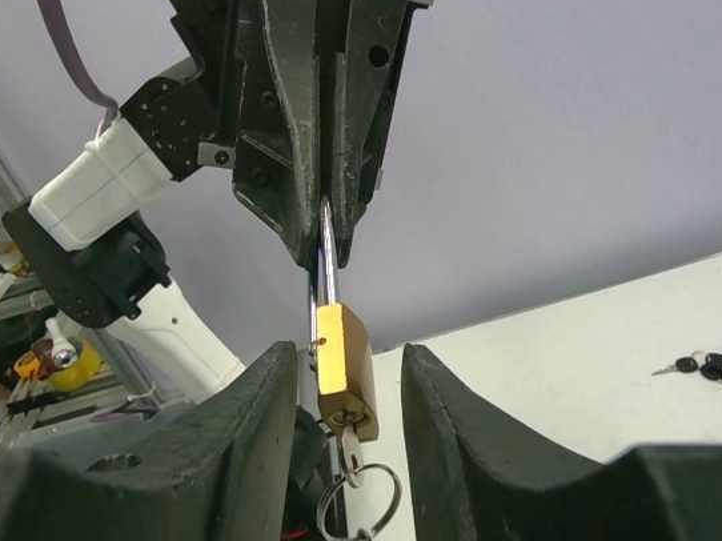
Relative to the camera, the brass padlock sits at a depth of 0.13m.
